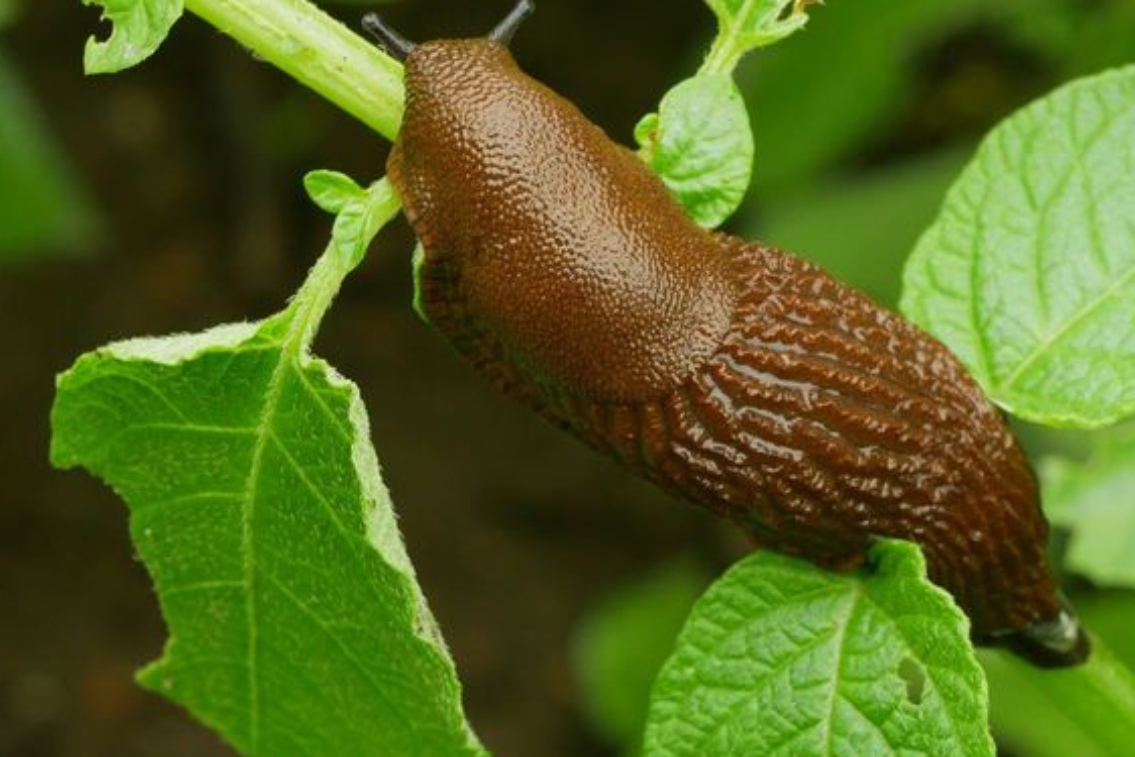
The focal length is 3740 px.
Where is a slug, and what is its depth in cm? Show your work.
Location: (705, 350)
Endpoints: (364, 23), (1083, 634)
Apparent size = sqrt((1083 - 364)^2 + (634 - 23)^2) = 944 px
True size: about 7.6 cm
Distance = focal length * true size / apparent size = 3740 * 7.6 / 944 = 30.1 cm
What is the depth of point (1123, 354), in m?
0.34
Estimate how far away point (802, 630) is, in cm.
30.6
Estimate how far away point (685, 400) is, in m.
0.30
